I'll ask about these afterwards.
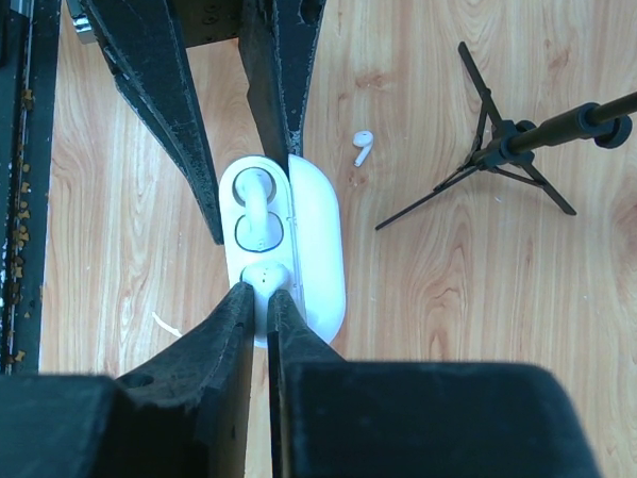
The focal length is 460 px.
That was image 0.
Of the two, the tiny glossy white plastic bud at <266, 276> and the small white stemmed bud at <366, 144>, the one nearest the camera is the tiny glossy white plastic bud.
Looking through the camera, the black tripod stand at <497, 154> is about 37 cm away.
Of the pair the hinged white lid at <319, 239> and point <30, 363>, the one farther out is point <30, 363>.
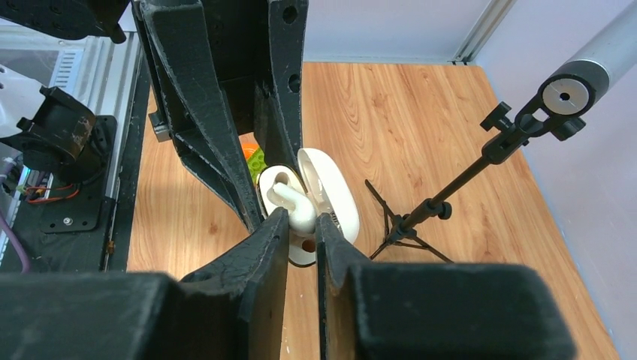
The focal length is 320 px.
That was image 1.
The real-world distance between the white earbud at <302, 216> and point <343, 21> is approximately 63 cm.
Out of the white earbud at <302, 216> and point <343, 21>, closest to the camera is the white earbud at <302, 216>.
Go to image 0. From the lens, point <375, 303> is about 42 cm away.
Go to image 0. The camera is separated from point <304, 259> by 14 cm.
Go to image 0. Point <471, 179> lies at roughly 44 cm from the camera.
